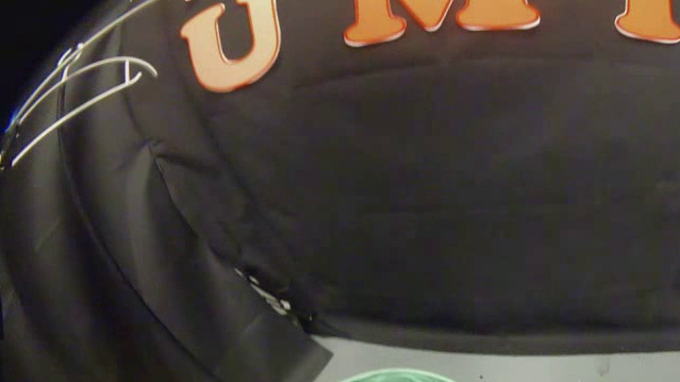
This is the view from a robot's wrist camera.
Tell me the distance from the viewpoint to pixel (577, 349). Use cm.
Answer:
Approx. 83.7 cm.
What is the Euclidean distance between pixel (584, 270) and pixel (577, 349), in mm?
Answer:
Approx. 437 mm.
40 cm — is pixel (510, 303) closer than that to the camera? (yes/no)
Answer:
No.
